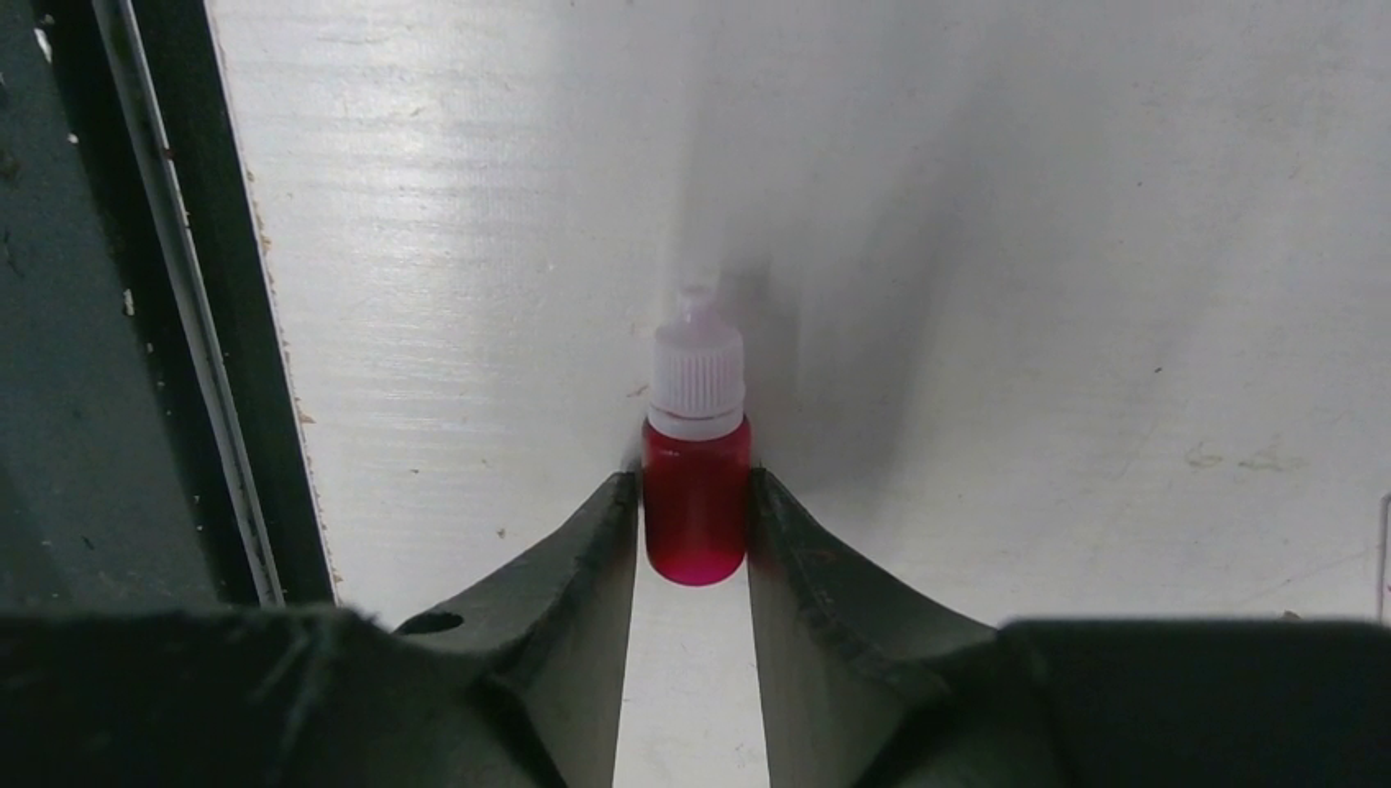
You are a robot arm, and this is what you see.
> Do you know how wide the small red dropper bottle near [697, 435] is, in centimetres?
I'd put it at 2.0 centimetres.
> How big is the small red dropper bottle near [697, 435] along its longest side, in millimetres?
Estimated 58 millimetres.
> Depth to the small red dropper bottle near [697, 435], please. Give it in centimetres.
The camera is 12.5 centimetres from the small red dropper bottle near [697, 435].
